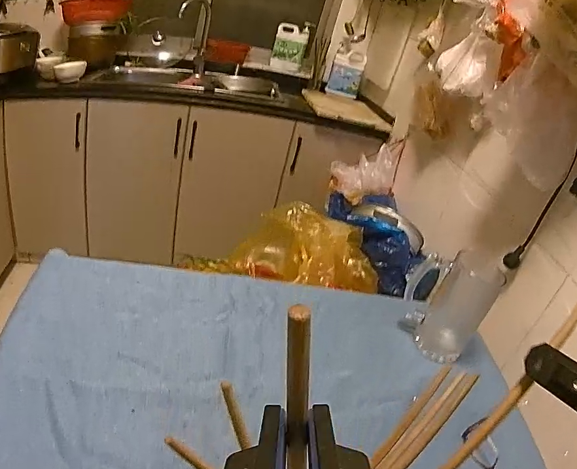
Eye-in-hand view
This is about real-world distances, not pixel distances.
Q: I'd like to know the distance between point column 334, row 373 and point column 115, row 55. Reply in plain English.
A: Just about 173.2 cm.
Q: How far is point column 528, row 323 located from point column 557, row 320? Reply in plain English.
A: ~7.2 cm
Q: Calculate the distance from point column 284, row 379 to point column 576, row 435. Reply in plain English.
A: roughly 49.8 cm
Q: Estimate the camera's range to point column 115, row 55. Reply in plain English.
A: 159.6 cm.
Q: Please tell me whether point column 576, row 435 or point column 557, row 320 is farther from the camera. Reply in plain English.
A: Farther: point column 557, row 320
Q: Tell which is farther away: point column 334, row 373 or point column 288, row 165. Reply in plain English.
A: Farther: point column 288, row 165
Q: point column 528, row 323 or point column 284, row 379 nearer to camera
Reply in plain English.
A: Point column 284, row 379 is the nearer one.
